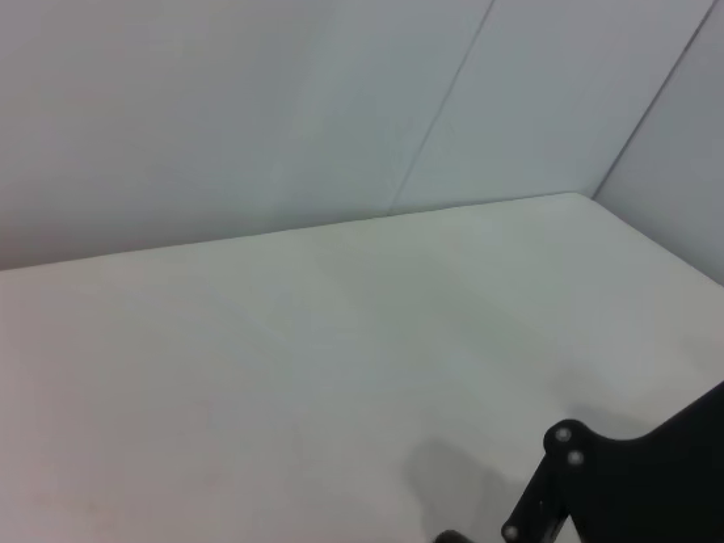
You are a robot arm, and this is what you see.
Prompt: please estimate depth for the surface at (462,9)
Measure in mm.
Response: I'd say 524 millimeters.

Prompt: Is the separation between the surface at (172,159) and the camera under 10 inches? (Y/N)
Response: N

